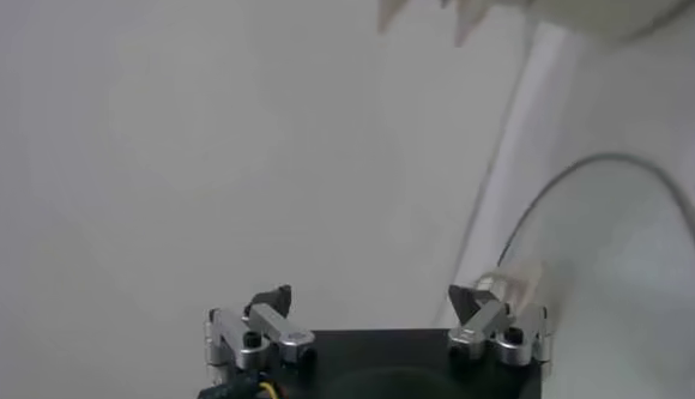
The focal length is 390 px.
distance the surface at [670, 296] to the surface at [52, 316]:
863 millimetres.
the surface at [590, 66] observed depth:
368 millimetres.
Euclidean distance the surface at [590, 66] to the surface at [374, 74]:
327 millimetres.
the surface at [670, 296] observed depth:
191 millimetres.
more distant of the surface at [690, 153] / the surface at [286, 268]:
The surface at [286, 268].
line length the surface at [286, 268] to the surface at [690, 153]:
551 millimetres.
